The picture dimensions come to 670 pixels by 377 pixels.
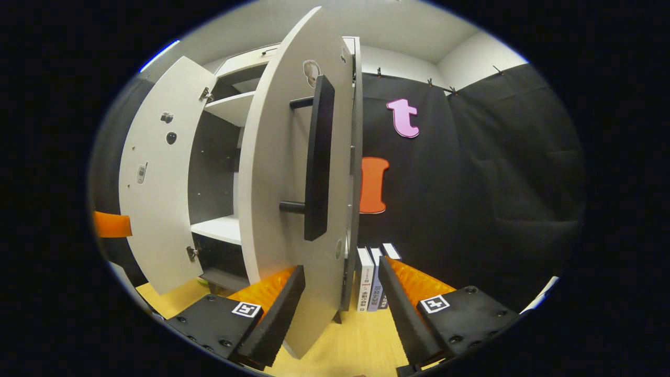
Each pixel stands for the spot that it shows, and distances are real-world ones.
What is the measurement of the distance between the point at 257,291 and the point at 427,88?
4.190 ft

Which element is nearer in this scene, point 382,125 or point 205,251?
point 205,251

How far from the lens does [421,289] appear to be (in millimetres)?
82

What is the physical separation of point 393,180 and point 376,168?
112 millimetres

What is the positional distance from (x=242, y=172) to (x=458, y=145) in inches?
42.76

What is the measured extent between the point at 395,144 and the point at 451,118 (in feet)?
1.624

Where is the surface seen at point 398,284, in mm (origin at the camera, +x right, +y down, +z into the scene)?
(44, 74, 96)

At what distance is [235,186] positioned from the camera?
0.661 metres

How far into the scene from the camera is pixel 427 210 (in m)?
0.789

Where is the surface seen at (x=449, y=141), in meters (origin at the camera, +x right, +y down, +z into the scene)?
(0.675, -0.347, 0.770)

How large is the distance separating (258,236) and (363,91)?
971 mm

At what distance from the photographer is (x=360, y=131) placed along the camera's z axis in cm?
31.6

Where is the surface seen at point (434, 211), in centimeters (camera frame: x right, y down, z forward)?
(53.6, 11.7, 78.7)

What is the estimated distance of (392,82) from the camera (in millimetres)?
765

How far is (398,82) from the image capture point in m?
0.765

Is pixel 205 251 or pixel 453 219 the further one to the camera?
pixel 453 219

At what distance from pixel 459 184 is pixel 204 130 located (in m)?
1.253

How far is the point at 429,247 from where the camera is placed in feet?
2.610

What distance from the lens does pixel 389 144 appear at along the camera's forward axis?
783mm

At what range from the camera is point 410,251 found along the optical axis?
0.799m
